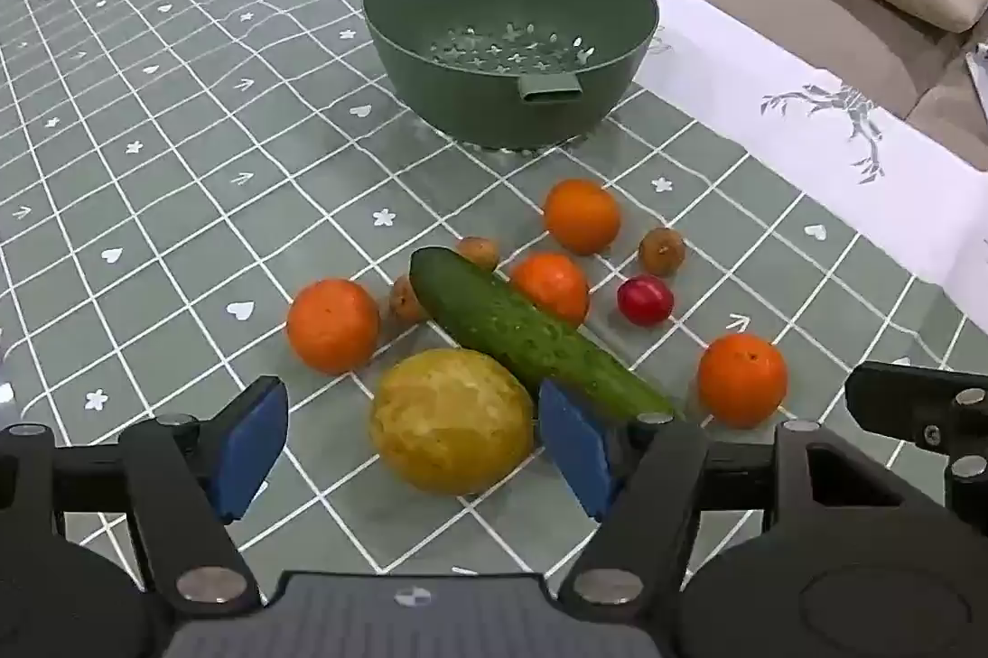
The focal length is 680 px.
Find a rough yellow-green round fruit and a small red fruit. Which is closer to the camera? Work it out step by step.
Rough yellow-green round fruit: pixel (451, 422), depth ~ 25.4 cm
Small red fruit: pixel (646, 301), depth ~ 32.6 cm
Depths: 25.4 < 32.6
Answer: rough yellow-green round fruit
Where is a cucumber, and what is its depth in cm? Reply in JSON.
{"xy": [486, 317], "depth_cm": 29.3}
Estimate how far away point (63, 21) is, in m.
0.63
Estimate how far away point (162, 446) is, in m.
0.09
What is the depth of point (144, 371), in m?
0.34
